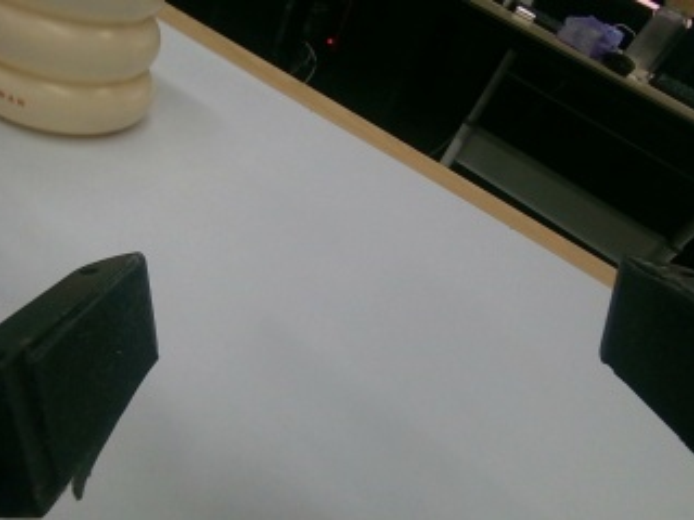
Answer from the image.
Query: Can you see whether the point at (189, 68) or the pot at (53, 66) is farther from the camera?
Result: That would be the point at (189, 68).
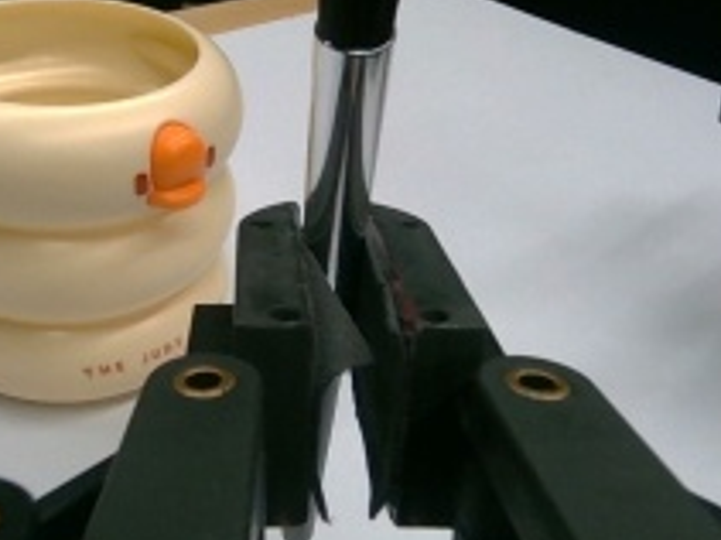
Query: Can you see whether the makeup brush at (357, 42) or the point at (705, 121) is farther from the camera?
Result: That would be the point at (705, 121).
